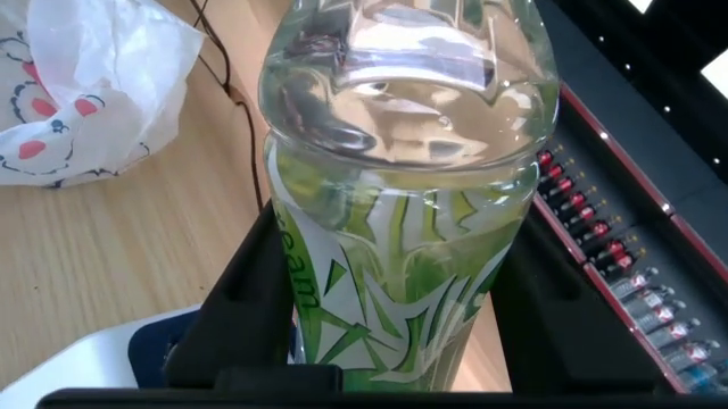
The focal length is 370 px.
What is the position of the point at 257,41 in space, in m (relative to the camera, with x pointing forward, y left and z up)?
(0.549, 0.159, 0.245)

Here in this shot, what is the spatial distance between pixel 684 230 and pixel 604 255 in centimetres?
31.0

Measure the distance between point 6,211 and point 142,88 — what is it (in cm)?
11.0

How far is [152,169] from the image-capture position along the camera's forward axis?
28.4 centimetres

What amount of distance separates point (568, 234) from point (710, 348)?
69.1 centimetres

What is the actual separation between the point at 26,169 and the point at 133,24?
0.16 meters

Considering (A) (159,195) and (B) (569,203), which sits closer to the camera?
(A) (159,195)

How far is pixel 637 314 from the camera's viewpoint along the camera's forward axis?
1.59 m

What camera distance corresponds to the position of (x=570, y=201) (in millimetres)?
1733

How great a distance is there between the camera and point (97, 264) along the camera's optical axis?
202mm

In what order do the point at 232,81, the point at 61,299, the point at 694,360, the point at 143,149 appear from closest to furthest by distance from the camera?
the point at 61,299 → the point at 143,149 → the point at 232,81 → the point at 694,360

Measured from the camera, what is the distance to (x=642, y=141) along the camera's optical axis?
1742 mm

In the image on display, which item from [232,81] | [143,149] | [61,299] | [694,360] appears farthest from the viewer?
[694,360]

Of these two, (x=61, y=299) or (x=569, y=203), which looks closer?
(x=61, y=299)

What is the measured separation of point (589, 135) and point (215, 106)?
185.4 cm

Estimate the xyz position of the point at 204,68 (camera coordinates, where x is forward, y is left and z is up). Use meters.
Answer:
(0.465, 0.202, 0.174)

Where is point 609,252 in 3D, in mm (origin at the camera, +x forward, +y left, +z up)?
(1665, -1105, -212)

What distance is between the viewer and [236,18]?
1.861 ft

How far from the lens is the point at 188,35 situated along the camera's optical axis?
0.29 m

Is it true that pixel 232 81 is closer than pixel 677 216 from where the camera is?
Yes

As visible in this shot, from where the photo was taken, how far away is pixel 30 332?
0.525ft

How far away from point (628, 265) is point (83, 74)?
6.516 feet

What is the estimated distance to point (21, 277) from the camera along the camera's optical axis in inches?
6.66
